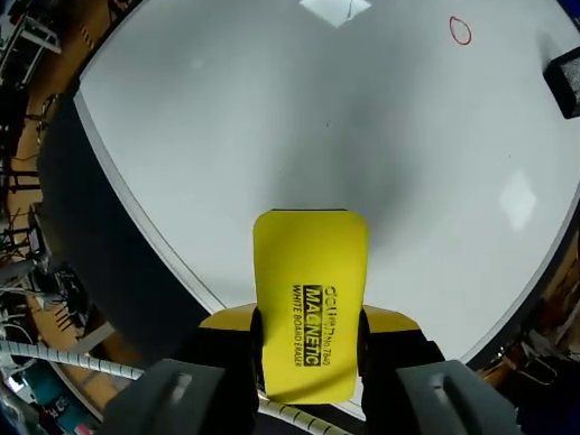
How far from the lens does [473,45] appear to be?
13.1 cm

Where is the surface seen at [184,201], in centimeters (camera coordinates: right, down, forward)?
(-8.6, -1.2, 18.0)

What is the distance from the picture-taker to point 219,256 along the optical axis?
0.596 ft

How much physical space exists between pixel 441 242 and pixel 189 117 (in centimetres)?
23.1

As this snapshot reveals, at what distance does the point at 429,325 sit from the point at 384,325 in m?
0.131

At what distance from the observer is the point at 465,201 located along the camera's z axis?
0.155 m

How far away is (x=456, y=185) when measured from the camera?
0.154m

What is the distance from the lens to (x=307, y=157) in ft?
0.542

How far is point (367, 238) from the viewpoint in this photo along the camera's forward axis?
9.9 centimetres

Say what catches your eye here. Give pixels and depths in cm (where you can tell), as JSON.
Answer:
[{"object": "eraser", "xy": [310, 290], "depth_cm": 9.7}, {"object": "black mesh pen holder", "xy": [579, 83]}]

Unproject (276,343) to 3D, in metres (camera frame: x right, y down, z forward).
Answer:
(-0.007, 0.059, 0.100)

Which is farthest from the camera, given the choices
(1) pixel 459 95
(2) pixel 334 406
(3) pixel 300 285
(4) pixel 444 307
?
(2) pixel 334 406

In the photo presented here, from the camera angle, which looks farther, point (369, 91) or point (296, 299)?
point (369, 91)

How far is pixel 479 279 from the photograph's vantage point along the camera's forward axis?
161 mm

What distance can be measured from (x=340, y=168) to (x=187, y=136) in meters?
0.125

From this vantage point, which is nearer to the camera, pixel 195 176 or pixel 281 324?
pixel 281 324

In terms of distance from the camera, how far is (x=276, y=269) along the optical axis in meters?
0.099

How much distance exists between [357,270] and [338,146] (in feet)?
0.325
